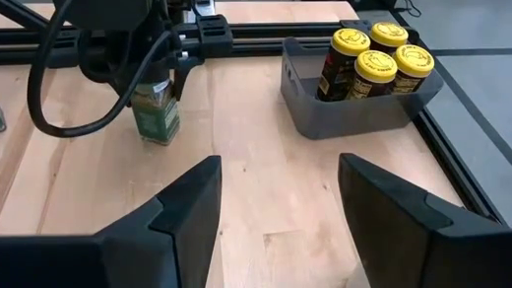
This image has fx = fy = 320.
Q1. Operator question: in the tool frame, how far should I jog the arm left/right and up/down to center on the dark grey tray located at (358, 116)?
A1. Right 13.2 cm; down 9.5 cm

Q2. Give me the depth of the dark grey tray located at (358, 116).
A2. Roughly 41.5 cm

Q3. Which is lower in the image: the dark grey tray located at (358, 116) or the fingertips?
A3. The fingertips

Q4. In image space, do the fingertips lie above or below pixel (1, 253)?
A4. Above

